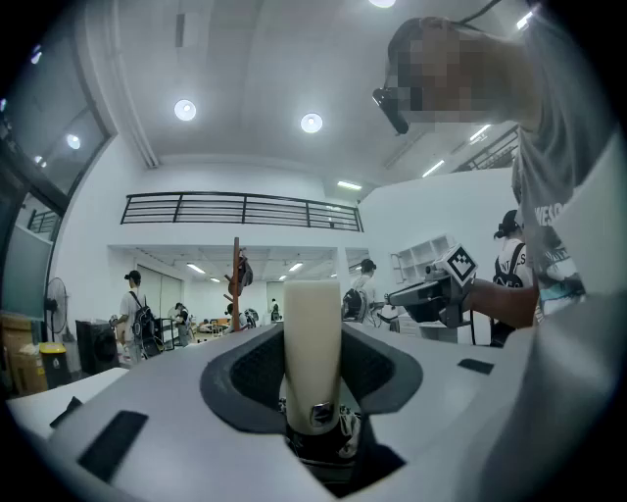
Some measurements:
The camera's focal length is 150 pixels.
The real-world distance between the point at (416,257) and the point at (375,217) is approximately 1.5 metres.
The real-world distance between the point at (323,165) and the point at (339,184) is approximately 0.9 metres.
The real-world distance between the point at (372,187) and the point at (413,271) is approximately 3.9 metres.
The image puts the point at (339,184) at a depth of 4.8 metres.
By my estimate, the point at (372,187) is 5.1 metres from the camera.
